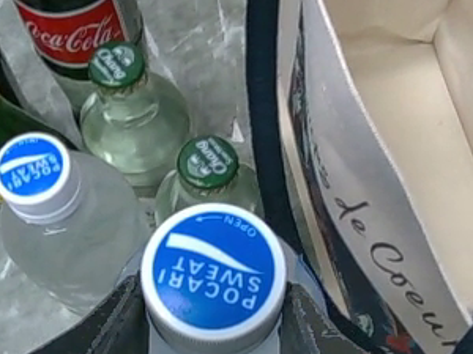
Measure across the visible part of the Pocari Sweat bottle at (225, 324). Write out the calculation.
Physical size: about 2.5 cm
Opposite edges: (152, 324), (278, 324)
Size in pixels = 278 - 152 = 126 px
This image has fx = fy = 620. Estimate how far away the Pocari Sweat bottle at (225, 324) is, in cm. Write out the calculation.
Depth = focal length * physical size / size in pixels = 620 * 2.5 / 126 = 12.3 cm
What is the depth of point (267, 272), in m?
0.124
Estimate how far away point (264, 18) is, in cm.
27.1
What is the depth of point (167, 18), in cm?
50.3
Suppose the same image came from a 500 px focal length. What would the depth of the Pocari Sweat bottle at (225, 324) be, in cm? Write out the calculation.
Depth = focal length * physical size / size in pixels = 500 * 2.5 / 126 = 9.9 cm
